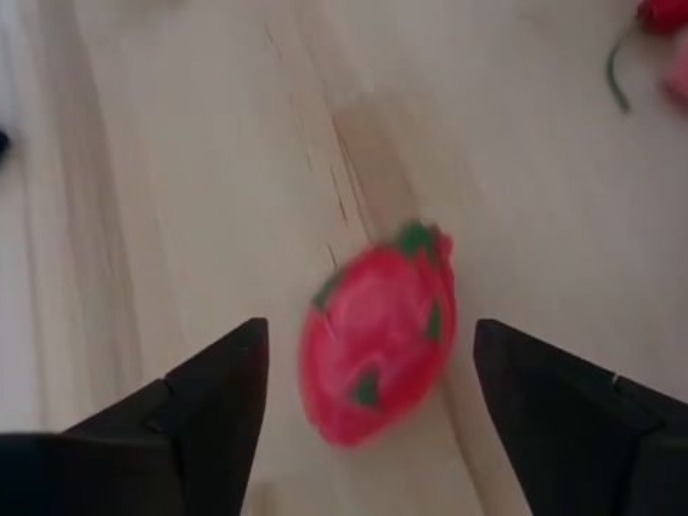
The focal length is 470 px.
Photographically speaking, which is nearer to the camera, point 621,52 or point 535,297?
point 535,297

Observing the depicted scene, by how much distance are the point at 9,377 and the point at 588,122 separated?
0.28m

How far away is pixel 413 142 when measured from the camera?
0.660 feet

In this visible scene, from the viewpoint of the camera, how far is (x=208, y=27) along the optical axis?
0.796ft

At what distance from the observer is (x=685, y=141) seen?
18.0cm

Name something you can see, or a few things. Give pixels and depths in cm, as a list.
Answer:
- strawberry [380, 344]: 13.4 cm

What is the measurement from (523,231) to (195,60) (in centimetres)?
18.2

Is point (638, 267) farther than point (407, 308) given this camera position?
Yes

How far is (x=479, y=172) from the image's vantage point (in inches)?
7.55

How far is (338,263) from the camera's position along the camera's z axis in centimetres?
19.2

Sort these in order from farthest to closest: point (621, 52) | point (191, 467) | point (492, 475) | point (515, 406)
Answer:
point (621, 52)
point (492, 475)
point (515, 406)
point (191, 467)

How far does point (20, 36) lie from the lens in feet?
0.89

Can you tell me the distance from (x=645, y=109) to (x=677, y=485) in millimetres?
177

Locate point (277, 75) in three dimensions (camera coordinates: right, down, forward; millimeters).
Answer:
(-33, -89, 225)

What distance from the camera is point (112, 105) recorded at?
0.789ft

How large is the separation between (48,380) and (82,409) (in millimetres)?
23

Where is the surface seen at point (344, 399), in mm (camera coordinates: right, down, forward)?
(0, 42, 137)

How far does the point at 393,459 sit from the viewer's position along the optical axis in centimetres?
16.7
